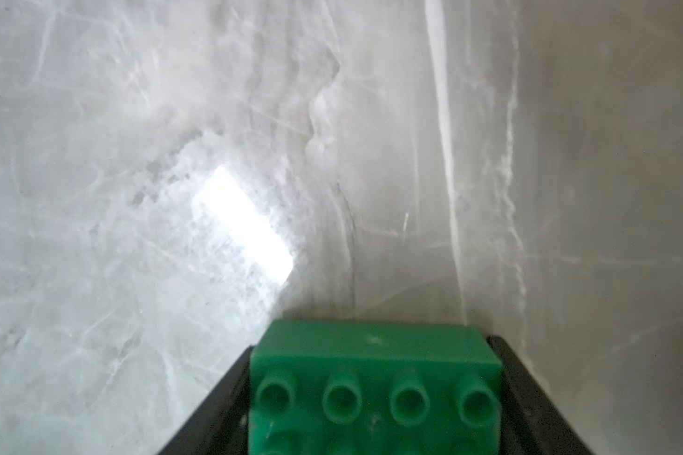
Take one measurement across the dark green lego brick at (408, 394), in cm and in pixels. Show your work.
Real size ≈ 5.9 cm
Edge pixels: (251, 392), (499, 396)
Size in pixels = √((499 - 251)² + (396 - 392)²) = 248 px
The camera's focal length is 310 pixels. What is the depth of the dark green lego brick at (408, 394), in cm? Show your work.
Distance = focal length × real size / size in pixels = 310 × 5.9 / 248 = 7.4 cm
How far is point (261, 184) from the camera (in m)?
0.097
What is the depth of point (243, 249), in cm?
10.0
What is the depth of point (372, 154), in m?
0.093
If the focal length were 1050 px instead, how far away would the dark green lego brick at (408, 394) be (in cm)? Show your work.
Distance = focal length × real size / size in pixels = 1050 × 5.9 / 248 = 25.0 cm
